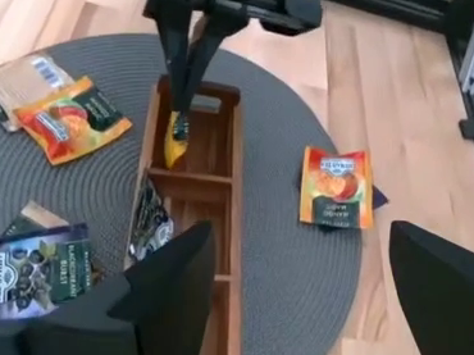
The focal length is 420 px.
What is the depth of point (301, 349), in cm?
32.4
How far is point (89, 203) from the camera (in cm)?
33.1
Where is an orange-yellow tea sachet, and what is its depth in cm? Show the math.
Location: (336, 177)
Endpoints: (301, 186), (371, 190)
Apparent size = √((371 − 301)² + (190 − 186)²) = 70 px
Physical size ≈ 6.6 cm
Distance = focal length × physical size / apparent size = 420 × 6.6 / 70 = 39.6 cm
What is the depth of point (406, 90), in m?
0.519
